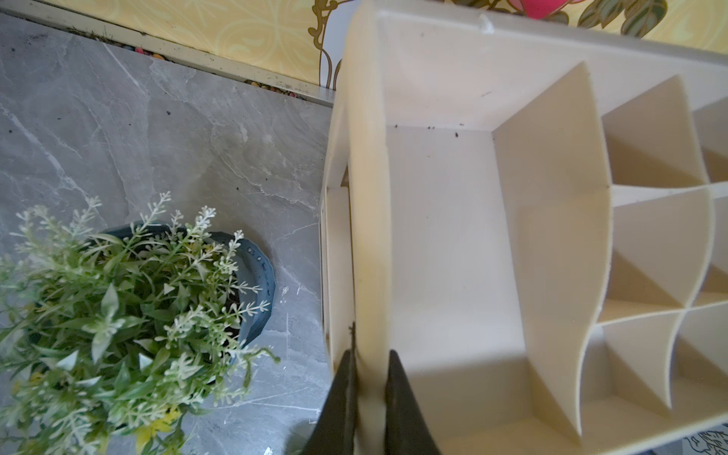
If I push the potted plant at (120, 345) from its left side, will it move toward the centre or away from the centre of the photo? toward the centre
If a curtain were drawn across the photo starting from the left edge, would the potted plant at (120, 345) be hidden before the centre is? yes
